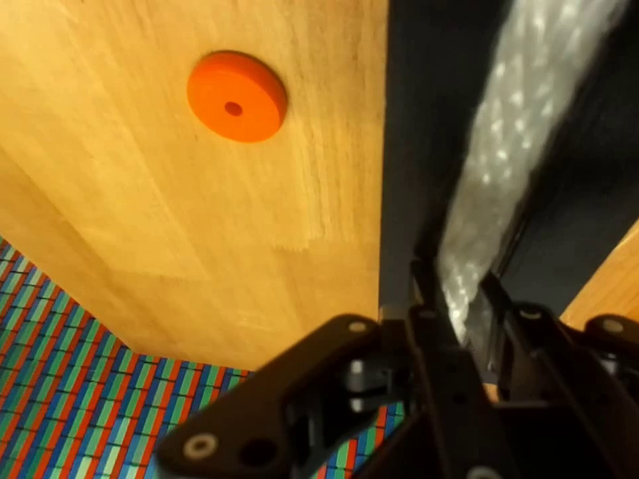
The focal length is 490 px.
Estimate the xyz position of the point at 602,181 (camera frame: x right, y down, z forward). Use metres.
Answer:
(0.070, -0.014, 0.115)

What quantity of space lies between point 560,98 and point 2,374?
103.8 cm

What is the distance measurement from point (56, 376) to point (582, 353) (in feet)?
3.160

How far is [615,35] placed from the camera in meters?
0.087

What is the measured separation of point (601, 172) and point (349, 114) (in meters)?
0.104

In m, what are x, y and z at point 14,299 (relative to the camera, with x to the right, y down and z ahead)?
(-0.573, 0.113, 0.981)

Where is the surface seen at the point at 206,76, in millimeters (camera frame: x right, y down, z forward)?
(-40, -59, 182)

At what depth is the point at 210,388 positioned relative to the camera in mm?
841

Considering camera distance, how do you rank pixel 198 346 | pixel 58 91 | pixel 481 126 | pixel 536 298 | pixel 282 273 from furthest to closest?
pixel 198 346
pixel 282 273
pixel 58 91
pixel 536 298
pixel 481 126

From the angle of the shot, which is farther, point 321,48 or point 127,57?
point 127,57

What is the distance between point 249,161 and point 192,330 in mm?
272

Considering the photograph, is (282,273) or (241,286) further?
(241,286)

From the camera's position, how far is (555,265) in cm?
14.6

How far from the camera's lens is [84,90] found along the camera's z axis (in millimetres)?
216

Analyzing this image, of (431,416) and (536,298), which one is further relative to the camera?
(536,298)

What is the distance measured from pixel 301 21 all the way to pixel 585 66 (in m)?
0.099

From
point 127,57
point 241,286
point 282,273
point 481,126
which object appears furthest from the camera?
point 241,286

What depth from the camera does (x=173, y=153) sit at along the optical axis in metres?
0.239

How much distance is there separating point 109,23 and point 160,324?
0.325 meters

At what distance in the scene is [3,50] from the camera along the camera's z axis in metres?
0.206

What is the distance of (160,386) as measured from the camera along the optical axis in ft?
2.808

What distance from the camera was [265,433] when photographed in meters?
0.087

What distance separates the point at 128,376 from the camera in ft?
2.858
